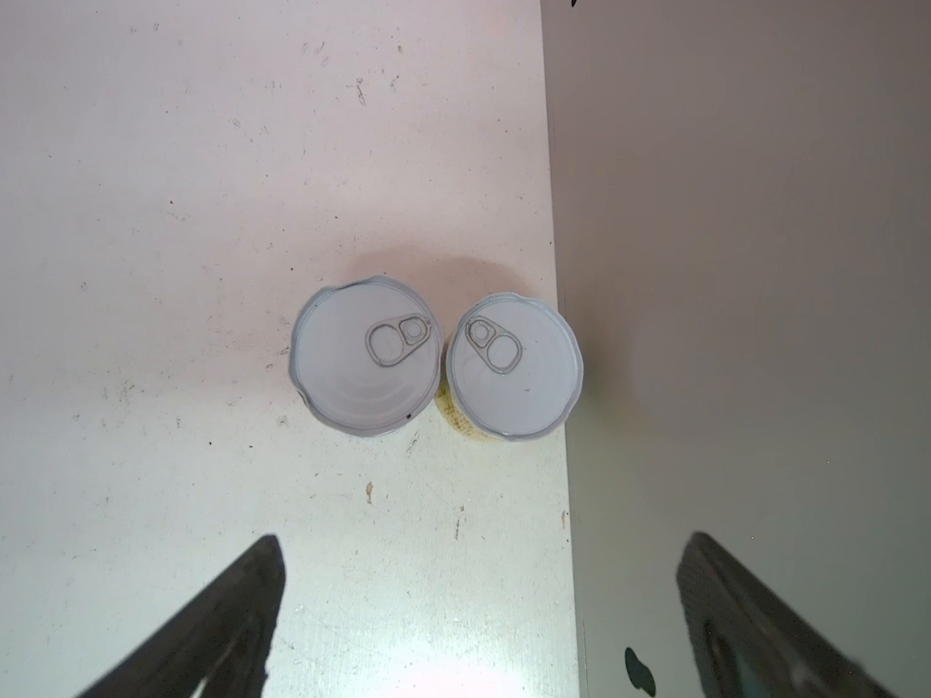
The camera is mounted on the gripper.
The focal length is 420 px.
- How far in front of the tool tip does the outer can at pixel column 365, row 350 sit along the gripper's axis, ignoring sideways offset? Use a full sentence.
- To be level with the outer can at pixel column 365, row 350, the gripper must still advance 11.8 cm.
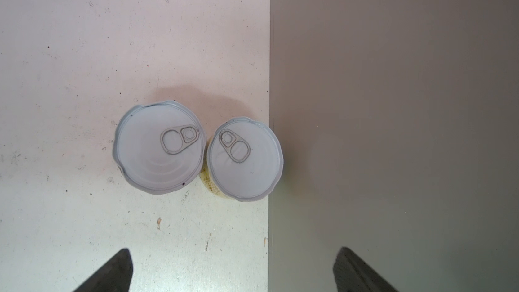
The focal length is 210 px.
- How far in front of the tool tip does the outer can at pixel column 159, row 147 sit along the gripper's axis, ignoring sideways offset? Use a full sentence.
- To be level with the outer can at pixel column 159, row 147, the gripper must still advance 9.3 cm.
